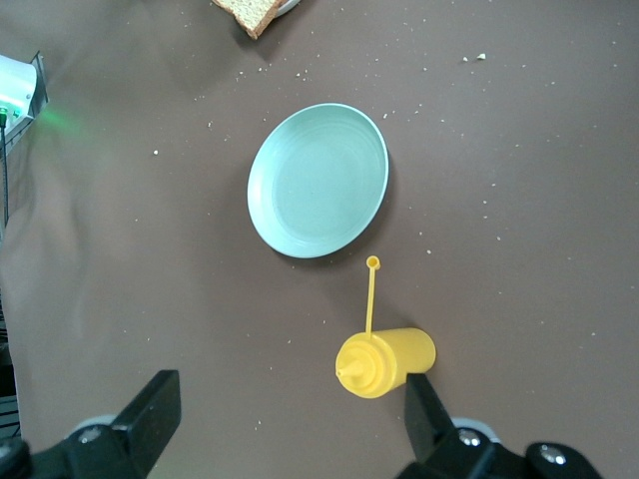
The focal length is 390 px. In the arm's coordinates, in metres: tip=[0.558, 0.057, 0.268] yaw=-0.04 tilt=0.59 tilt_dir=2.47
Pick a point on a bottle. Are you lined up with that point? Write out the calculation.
Bottle: at (384, 362)
Going straight down, the gripper lands at: (400, 356)
Error right in the picture ≈ -0.004 m
Error up in the picture ≈ -0.003 m
Picture right, in the arm's axes = (cos(yaw), sin(yaw)) = (cos(-0.04), sin(-0.04)) = (0.999, -0.040)
Picture up, in the arm's axes = (-sin(yaw), cos(yaw)) = (0.040, 0.999)
Move = error right × picture right + error up × picture up = -0.004 × (0.999, -0.040) + (-0.003) × (0.040, 0.999) = (-0.004, -0.003) m
New position = tip + move = (0.558, 0.057) + (-0.004, -0.003) = (0.554, 0.054) m
Distance to move = √((-0.004)² + (-0.003)²) = 0.005 m
Lined up (within 0.02 m)? 0.005 < 0.02, so yes
